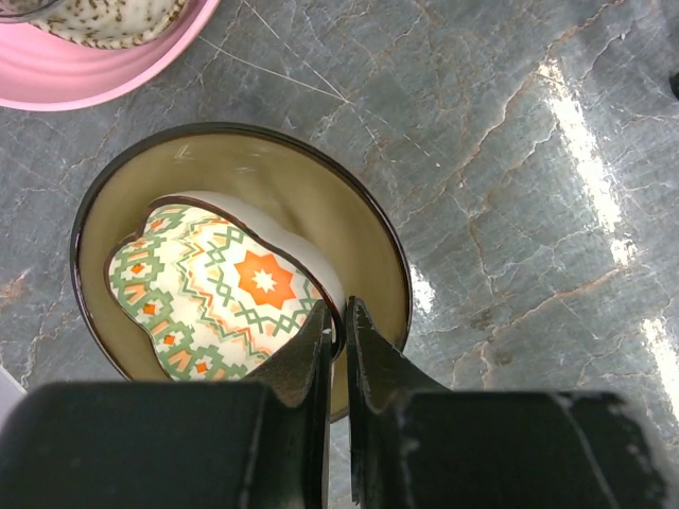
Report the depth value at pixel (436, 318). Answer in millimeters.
223 mm
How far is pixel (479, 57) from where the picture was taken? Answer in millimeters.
176 mm
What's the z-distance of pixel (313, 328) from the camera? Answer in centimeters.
11.1 cm
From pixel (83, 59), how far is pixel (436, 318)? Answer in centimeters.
20.7 cm
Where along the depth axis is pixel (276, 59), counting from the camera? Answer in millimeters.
184 mm
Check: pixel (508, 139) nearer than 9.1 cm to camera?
No
